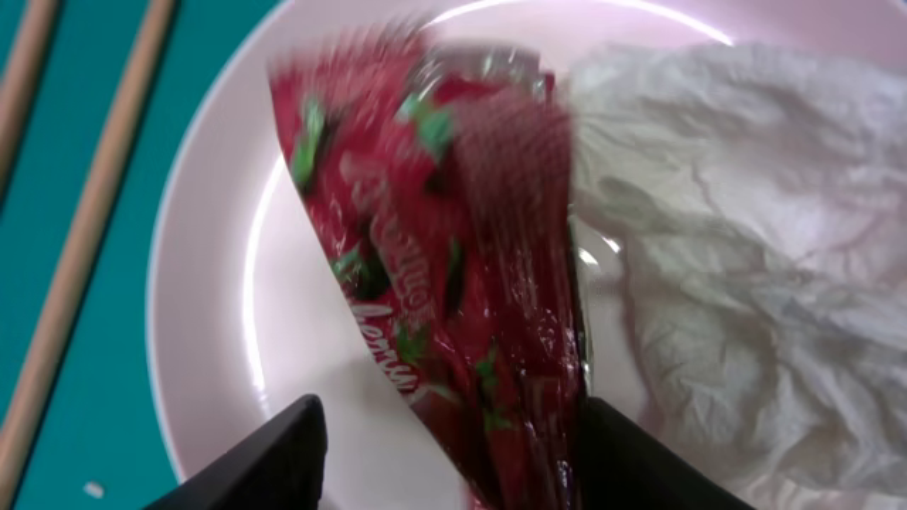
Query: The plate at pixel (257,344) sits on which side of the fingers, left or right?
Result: left
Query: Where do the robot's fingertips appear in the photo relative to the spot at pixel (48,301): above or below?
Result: below
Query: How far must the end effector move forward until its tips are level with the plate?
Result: ~2.8 centimetres
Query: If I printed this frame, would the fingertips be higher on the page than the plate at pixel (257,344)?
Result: no
